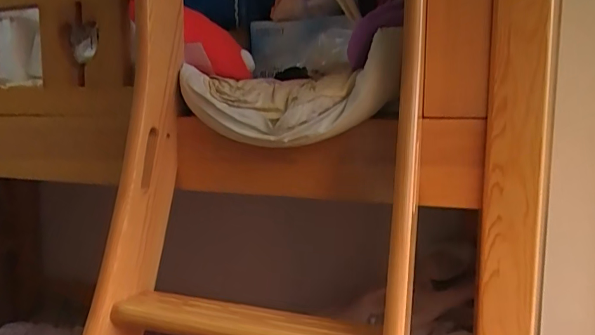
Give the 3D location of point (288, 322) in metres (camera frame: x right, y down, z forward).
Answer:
(-0.011, 0.191, 0.556)

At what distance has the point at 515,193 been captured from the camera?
21.81 inches

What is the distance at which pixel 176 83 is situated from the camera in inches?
27.91

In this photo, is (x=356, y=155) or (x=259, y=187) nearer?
(x=356, y=155)

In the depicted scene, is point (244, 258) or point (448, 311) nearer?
point (244, 258)

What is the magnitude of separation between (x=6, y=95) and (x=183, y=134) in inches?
15.83

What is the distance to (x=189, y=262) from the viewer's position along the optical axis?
105.3cm

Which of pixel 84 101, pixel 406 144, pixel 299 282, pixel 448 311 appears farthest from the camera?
pixel 448 311

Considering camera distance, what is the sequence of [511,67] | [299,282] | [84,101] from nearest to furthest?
1. [511,67]
2. [84,101]
3. [299,282]

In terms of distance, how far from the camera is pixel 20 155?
2.861ft

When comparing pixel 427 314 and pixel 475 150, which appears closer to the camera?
pixel 475 150

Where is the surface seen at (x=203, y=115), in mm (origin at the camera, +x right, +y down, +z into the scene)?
(-142, -79, 681)

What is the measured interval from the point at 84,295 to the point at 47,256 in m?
0.24

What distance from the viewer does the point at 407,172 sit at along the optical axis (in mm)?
483

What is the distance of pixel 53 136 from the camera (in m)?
0.83

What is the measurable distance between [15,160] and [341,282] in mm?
687

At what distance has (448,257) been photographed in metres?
1.37

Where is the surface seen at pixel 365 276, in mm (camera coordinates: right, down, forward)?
(135, 216, 895)

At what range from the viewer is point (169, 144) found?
71.9cm

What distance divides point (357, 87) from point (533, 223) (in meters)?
0.28

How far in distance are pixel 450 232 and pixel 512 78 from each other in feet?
2.96

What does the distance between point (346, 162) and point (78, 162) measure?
0.53 meters

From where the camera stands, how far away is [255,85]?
64.6cm
